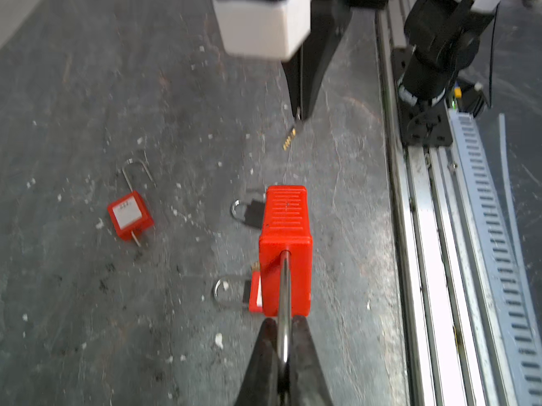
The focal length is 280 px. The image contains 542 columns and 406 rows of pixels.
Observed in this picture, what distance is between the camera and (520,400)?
265 mm

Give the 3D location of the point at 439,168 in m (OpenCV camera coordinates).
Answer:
(0.235, -0.045, 0.371)

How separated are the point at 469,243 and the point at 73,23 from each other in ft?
2.543

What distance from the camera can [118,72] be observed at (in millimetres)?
486

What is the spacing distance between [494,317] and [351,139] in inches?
10.18

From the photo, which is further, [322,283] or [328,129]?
[328,129]

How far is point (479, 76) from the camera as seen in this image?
1.426 ft

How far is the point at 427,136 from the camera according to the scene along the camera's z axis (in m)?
0.386

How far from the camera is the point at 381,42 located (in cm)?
48.5

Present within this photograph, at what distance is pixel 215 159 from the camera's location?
0.398m

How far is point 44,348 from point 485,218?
1.709 feet

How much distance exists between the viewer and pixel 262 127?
1.372 feet

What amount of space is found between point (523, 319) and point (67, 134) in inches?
24.96

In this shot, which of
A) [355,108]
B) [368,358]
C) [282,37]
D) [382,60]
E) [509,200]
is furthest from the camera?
[382,60]

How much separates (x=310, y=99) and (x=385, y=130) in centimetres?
26.4

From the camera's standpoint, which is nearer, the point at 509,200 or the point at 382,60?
the point at 509,200

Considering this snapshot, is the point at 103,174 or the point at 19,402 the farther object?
the point at 103,174

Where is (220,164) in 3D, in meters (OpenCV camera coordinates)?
(-0.071, -0.052, 0.394)

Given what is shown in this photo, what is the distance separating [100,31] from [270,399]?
2.225ft

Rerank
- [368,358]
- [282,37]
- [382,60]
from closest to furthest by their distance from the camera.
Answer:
[282,37] < [368,358] < [382,60]

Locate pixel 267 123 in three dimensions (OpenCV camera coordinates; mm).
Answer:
(-5, -116, 421)

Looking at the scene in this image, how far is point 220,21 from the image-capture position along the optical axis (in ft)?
0.344

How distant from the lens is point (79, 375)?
30.1cm
